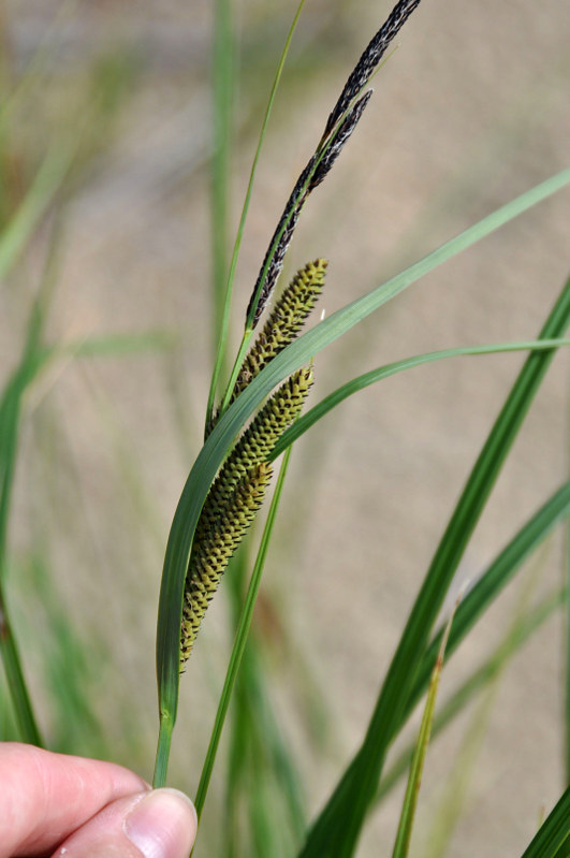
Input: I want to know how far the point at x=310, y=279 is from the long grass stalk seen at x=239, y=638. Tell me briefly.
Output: I get 2.4 in.
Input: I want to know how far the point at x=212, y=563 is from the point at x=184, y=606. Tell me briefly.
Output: I get 0.3 in.
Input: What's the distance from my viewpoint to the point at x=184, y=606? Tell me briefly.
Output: The camera is 7.4 in from the point at x=184, y=606.
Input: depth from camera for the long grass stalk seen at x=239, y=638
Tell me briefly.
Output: I'd say 8.0 in.
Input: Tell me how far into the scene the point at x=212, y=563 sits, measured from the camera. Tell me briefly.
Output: Maybe 7.3 in.
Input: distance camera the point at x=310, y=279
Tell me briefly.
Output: Somewhere near 7.1 in.
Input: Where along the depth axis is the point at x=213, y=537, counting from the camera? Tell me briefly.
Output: 7.3 in from the camera.
